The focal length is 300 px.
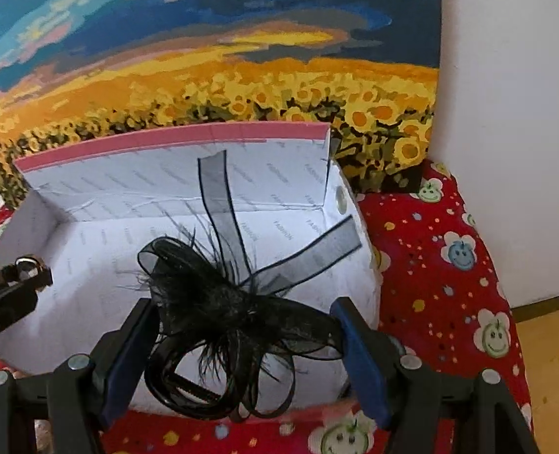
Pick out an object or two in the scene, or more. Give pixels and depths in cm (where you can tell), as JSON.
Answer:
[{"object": "black feathered hair bow", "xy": [232, 306], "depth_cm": 9.4}, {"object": "sunflower painting", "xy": [193, 31], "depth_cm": 17.5}, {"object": "white wall", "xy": [537, 80]}]

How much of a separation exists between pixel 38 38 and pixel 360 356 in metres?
0.31

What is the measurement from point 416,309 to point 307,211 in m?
0.12

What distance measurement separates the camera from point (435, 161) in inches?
11.76

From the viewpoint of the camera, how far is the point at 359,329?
0.294ft

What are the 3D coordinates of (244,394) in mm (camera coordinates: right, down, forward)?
(-11, 60, 96)

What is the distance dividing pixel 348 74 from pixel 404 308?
16.9 cm

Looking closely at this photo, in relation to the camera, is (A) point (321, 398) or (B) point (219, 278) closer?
(B) point (219, 278)

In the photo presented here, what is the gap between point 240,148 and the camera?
19.7 cm

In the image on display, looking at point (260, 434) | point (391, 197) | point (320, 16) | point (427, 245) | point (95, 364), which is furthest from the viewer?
point (391, 197)

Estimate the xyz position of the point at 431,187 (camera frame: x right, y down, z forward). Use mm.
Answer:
(150, -38, 268)

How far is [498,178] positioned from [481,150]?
0.06m

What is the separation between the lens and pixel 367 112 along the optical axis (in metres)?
0.22

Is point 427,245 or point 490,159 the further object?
point 490,159

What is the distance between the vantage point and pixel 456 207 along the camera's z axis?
0.814 ft

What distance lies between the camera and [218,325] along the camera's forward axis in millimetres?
91

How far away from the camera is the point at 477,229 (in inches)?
9.19

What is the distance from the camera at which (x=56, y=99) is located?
19.8 cm
